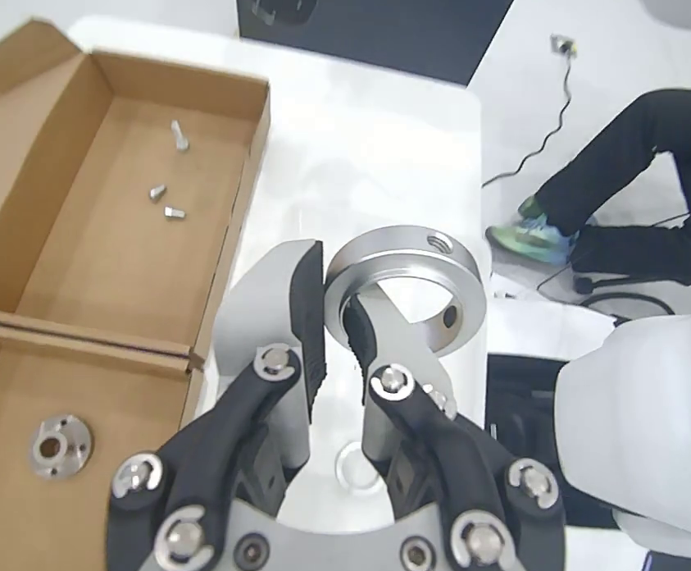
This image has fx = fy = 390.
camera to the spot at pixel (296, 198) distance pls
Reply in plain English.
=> Maybe 471 millimetres.
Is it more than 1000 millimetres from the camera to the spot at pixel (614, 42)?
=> yes
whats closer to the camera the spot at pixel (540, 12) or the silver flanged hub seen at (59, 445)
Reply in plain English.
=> It's the silver flanged hub seen at (59, 445).
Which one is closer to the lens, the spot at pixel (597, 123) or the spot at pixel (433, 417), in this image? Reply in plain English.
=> I'd say the spot at pixel (433, 417).
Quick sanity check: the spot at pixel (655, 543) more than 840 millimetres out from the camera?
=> no
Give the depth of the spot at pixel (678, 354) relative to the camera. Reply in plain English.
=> Looks like 333 millimetres.
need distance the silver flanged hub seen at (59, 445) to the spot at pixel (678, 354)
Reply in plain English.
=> Looks like 556 millimetres.
